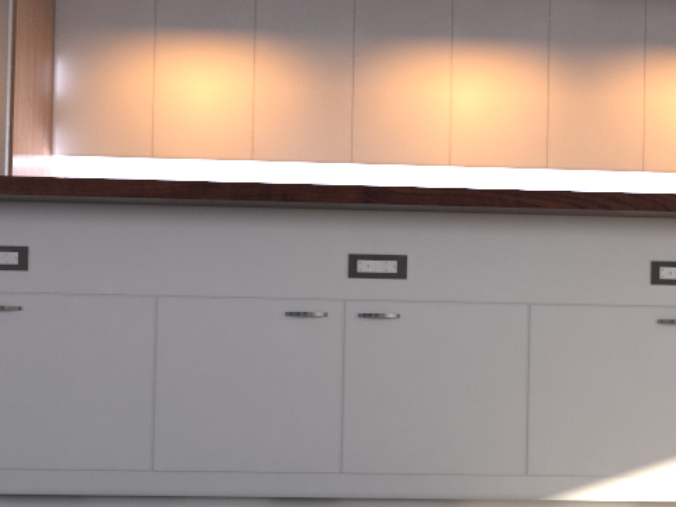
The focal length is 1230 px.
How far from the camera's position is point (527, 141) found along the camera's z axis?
6.17 m

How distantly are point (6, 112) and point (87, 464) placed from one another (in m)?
2.69

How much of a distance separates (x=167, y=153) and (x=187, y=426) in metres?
3.01

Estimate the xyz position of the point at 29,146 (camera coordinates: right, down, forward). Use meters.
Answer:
(-1.41, -0.48, 6.01)

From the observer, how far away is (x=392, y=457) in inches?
134

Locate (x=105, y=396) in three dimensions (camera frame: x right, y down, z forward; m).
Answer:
(-0.63, 0.40, 3.49)

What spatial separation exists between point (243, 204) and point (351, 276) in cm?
35

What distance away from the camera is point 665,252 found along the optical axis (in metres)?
3.42

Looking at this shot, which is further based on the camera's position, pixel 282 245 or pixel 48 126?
pixel 48 126

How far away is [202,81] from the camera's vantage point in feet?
20.7

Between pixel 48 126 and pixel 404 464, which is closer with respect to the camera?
pixel 404 464

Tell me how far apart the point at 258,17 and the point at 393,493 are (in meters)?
3.49

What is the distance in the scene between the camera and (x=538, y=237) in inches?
136

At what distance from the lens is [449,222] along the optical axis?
348 centimetres

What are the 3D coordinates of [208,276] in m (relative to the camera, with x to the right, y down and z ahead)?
(-0.35, 0.07, 3.51)

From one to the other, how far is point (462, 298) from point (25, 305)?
120 cm

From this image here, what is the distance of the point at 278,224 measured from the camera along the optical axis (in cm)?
351

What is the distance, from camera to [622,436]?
3372 millimetres

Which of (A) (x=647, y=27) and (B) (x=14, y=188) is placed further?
(A) (x=647, y=27)

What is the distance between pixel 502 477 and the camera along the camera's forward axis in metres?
3.39

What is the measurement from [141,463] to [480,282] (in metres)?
1.06
